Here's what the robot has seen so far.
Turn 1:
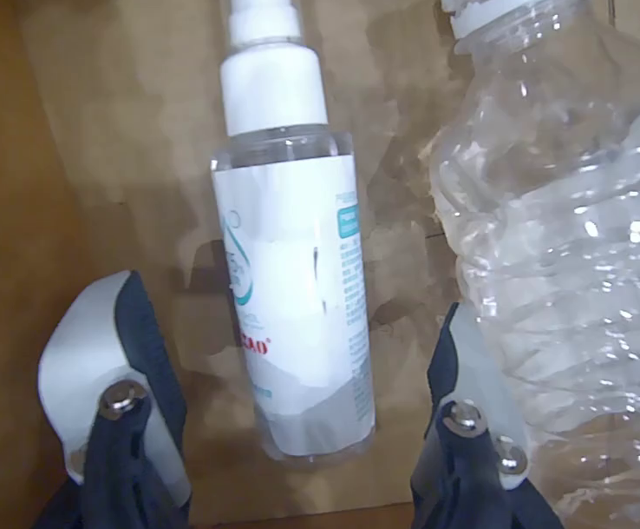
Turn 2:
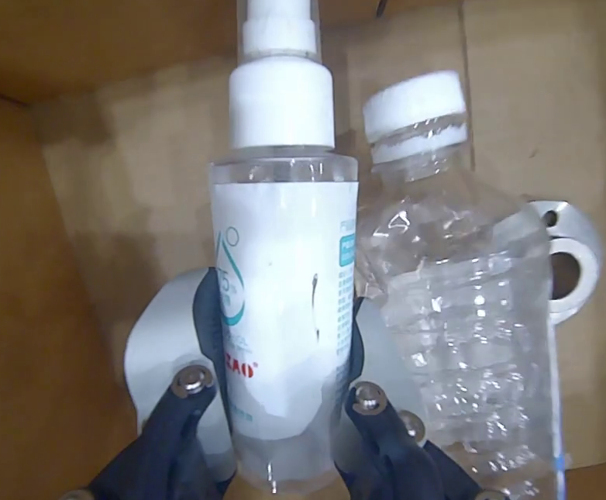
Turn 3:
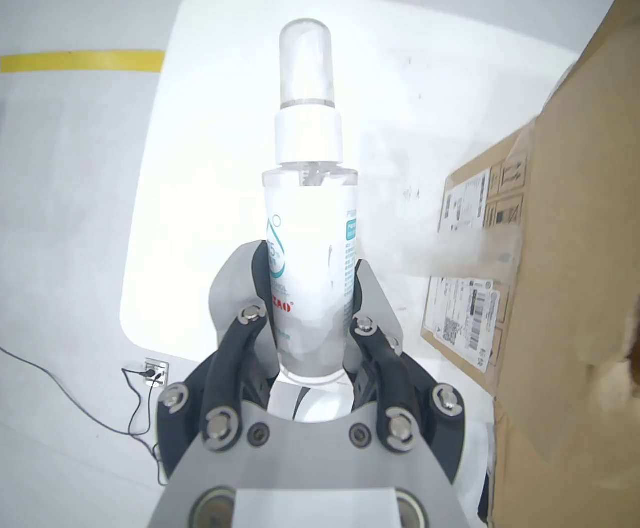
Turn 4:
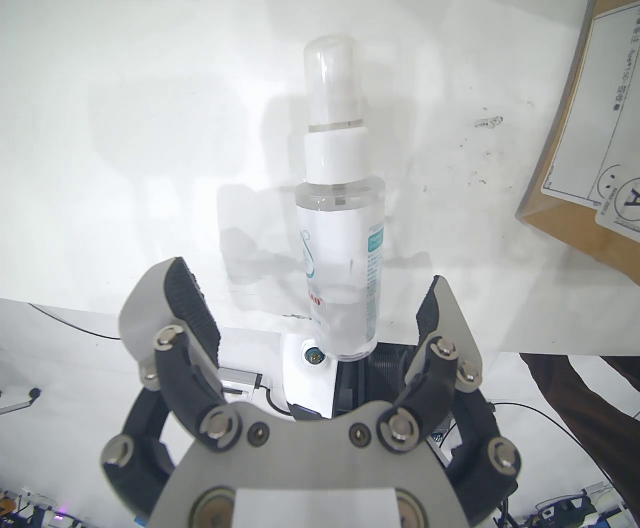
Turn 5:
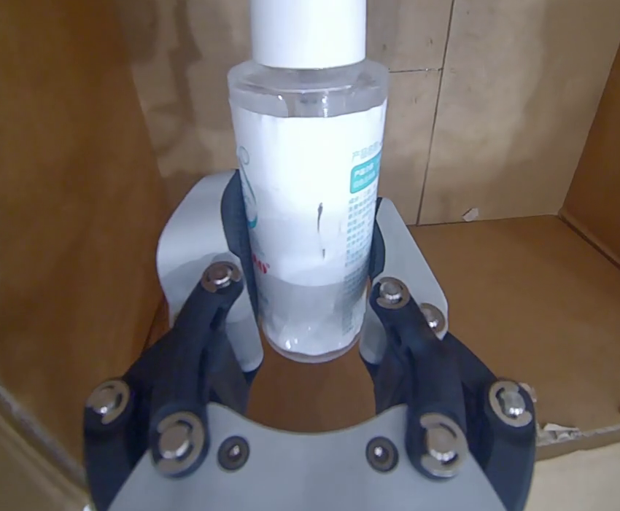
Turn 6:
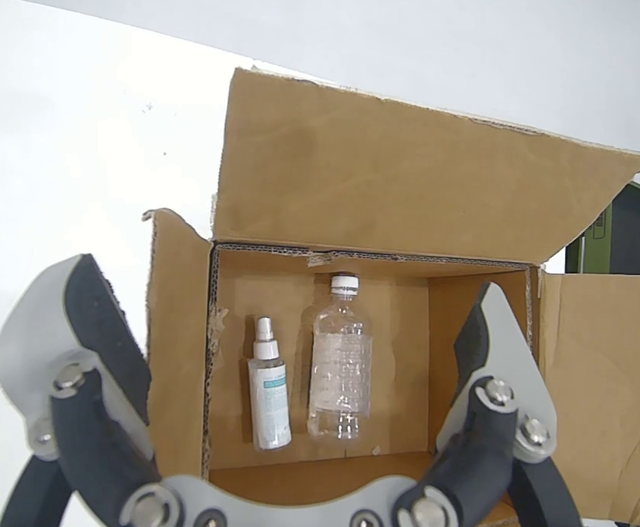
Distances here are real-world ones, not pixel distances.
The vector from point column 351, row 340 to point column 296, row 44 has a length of 1054 mm.
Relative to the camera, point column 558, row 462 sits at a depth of 340 mm.
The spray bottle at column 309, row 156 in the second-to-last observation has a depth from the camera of 75 mm.
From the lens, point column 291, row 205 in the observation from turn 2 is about 87 mm away.
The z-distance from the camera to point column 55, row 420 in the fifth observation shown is 115 mm.
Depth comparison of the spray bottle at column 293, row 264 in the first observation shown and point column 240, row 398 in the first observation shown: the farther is point column 240, row 398 in the first observation shown.
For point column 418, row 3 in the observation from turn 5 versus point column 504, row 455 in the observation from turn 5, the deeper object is point column 418, row 3 in the observation from turn 5.
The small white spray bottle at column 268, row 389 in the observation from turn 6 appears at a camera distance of 376 mm.
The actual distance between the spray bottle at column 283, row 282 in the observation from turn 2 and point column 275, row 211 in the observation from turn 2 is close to 17 mm.
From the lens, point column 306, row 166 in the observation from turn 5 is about 77 mm away.
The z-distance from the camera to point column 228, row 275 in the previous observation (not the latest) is 85 mm.
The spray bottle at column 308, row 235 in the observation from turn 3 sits 89 mm from the camera.
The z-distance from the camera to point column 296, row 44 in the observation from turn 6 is 1127 mm.
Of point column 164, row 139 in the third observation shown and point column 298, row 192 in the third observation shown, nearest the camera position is point column 298, row 192 in the third observation shown.
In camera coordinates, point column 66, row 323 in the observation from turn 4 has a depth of 1005 mm.
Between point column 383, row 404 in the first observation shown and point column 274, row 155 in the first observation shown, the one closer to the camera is point column 274, row 155 in the first observation shown.
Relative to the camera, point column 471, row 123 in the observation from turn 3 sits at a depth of 326 mm.
